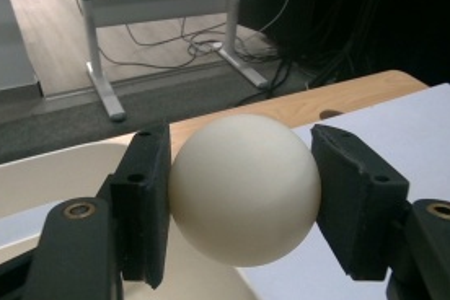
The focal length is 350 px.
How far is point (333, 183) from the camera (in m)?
0.099
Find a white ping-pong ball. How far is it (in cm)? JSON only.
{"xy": [243, 183], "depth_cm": 9.7}
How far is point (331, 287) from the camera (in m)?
0.321
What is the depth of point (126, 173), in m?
0.086
